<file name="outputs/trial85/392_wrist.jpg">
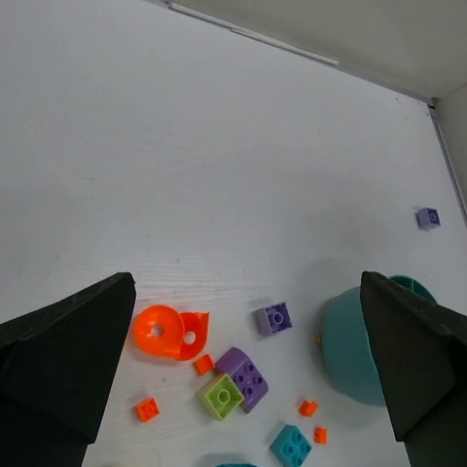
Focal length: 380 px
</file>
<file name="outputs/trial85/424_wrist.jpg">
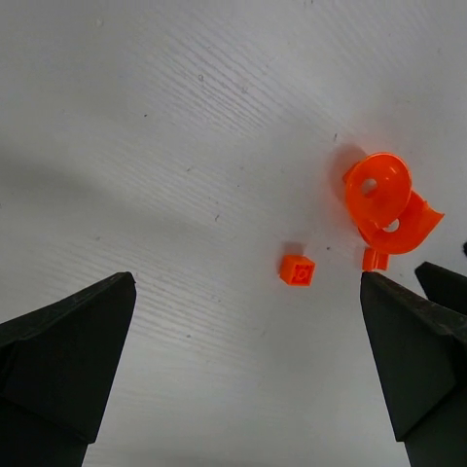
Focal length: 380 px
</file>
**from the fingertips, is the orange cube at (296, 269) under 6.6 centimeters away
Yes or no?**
no

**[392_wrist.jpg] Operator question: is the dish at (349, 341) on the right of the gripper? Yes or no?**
yes

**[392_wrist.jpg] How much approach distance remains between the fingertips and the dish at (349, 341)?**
For the fingertips to be even with the dish at (349, 341), the arm must advance 9.0 centimeters.

